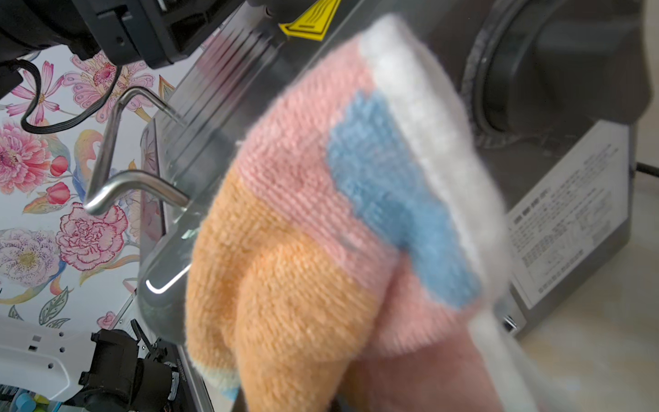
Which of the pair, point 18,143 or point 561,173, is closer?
point 561,173

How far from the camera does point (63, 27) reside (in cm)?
10.5

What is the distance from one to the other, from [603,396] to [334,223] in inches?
10.87

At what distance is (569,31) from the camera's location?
81 millimetres

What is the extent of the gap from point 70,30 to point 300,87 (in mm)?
120

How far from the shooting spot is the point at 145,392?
1.300ft

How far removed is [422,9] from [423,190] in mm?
53

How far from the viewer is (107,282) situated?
0.631m

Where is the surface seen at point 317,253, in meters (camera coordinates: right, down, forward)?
(-0.003, 0.008, 0.055)

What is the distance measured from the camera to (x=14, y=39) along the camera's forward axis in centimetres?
10.7

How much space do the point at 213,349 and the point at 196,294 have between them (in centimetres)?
1.4

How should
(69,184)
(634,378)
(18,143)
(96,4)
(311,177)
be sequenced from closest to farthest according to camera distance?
(311,177) < (96,4) < (634,378) < (18,143) < (69,184)

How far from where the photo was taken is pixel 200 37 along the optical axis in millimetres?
91

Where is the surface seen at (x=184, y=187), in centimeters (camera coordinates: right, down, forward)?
(-5.6, -0.7, 11.0)

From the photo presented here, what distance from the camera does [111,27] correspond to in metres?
0.085

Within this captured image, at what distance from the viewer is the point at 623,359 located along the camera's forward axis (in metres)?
0.239

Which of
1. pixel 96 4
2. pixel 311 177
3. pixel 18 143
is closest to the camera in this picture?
pixel 311 177

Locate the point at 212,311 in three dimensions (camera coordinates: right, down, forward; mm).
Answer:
(-25, 21, 62)

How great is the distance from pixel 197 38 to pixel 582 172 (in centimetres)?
18.1

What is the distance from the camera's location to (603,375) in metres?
0.239

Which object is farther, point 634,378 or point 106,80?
point 106,80

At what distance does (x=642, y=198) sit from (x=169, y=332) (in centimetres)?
33.6

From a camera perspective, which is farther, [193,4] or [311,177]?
[193,4]
